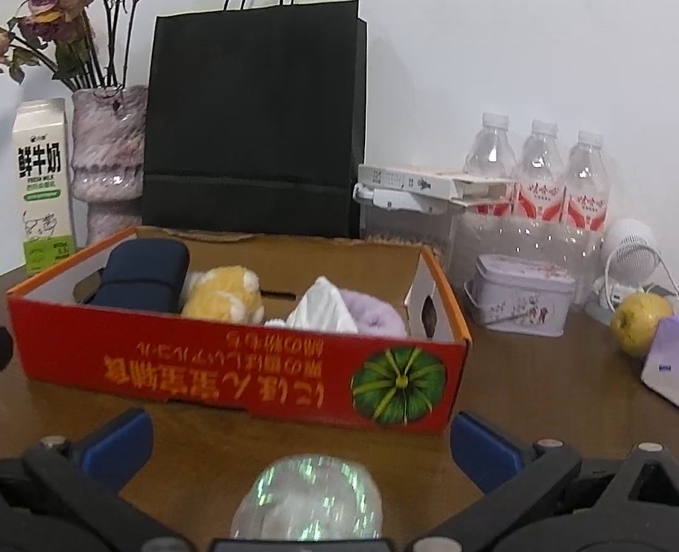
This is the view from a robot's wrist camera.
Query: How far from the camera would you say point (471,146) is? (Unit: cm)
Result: about 55.2 centimeters
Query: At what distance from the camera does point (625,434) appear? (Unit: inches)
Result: about 11.6 inches
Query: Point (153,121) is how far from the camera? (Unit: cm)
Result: about 49.9 centimeters
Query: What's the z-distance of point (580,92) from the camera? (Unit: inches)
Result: about 19.7 inches
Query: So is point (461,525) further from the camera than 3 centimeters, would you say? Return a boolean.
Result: true
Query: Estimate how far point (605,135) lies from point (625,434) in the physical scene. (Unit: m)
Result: about 0.390 meters
